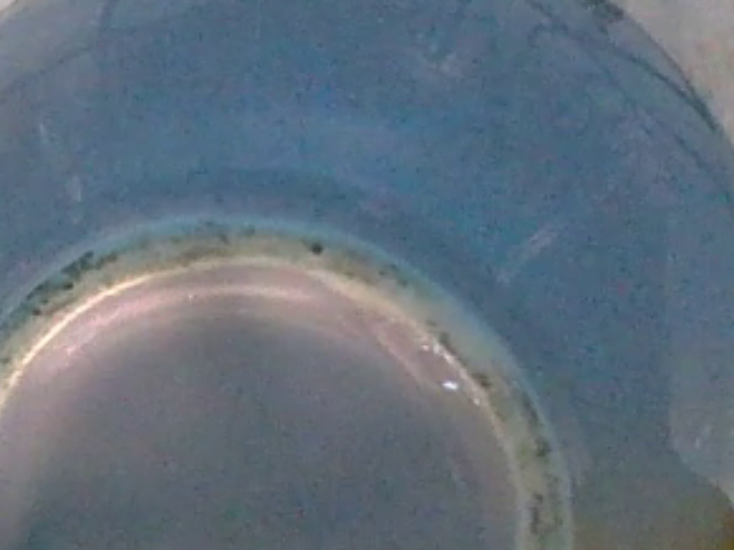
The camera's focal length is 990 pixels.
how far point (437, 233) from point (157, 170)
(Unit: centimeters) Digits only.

2.1

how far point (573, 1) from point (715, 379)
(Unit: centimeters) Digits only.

3.4

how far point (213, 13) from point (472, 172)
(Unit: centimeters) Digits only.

2.4

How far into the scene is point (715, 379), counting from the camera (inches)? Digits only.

3.4

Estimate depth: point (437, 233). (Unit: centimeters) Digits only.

7.2

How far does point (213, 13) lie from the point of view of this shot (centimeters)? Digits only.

7.8

